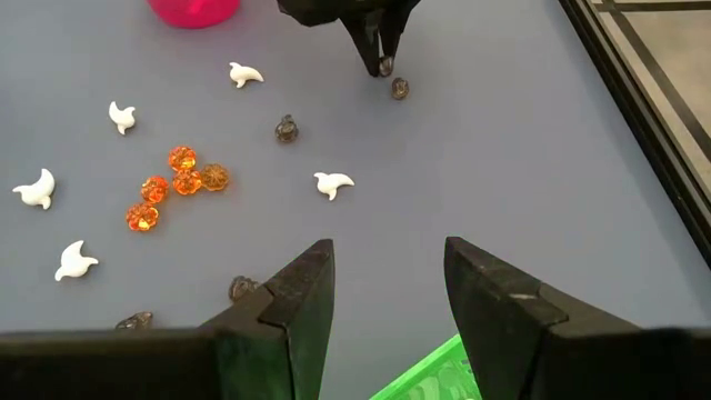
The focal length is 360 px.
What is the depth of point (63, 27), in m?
0.39
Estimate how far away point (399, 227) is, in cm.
30.1
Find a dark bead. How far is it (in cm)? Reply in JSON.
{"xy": [287, 129], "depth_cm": 32.9}
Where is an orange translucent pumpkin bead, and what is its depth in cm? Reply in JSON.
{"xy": [186, 179], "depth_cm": 30.3}
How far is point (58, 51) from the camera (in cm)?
37.2
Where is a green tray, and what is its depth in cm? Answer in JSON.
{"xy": [446, 372], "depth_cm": 23.4}
